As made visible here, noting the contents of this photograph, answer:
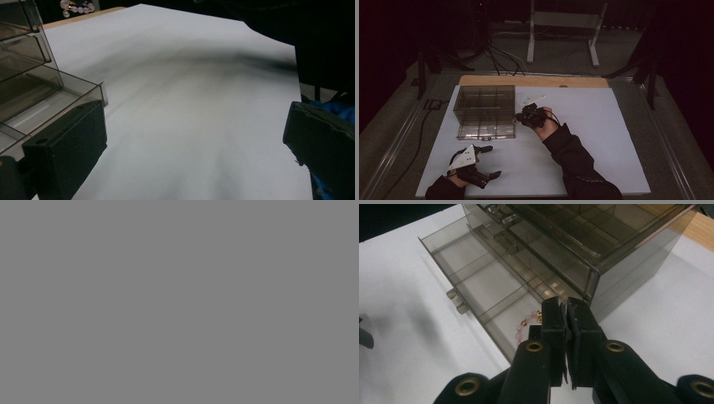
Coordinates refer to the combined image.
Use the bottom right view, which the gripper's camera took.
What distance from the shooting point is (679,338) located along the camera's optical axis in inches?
8.07

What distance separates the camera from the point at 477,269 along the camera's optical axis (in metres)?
0.266

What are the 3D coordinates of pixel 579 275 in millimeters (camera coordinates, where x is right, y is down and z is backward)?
(31, -20, -146)

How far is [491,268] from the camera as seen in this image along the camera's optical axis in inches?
10.67

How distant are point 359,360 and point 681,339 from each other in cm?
33.4

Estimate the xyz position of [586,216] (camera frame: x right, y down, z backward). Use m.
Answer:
(0.054, -0.095, -0.219)

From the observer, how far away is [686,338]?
0.205 metres

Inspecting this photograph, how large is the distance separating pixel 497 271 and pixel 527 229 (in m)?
0.106

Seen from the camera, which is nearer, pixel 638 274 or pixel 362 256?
pixel 638 274

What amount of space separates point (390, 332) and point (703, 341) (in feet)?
1.097

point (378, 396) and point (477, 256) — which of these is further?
point (477, 256)

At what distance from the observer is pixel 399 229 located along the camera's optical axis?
329 mm

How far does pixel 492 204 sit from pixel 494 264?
0.090m

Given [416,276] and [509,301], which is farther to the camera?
[416,276]

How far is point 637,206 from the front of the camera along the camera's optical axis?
0.209 m

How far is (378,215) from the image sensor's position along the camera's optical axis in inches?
14.05

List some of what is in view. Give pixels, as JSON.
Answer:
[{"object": "bead bracelet", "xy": [527, 323]}]

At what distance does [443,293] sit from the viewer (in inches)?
10.07
